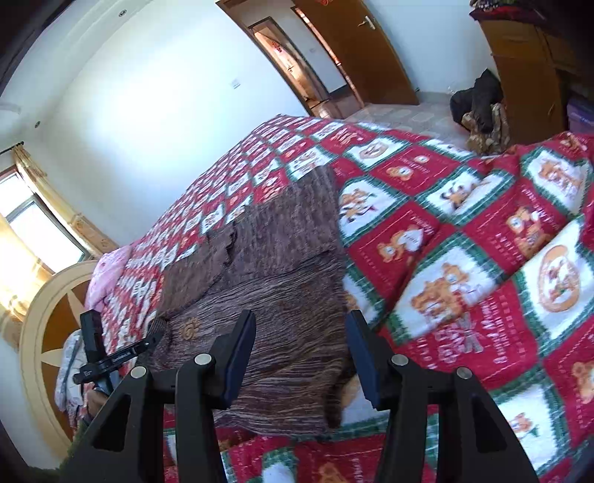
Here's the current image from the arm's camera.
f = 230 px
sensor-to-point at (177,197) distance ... 2.17 metres
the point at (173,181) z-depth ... 2.08 metres
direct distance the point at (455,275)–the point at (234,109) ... 2.43 metres
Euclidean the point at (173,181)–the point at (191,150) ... 0.38 metres
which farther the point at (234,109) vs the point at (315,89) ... the point at (315,89)
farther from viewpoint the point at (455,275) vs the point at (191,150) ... the point at (191,150)
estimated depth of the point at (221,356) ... 0.08 metres
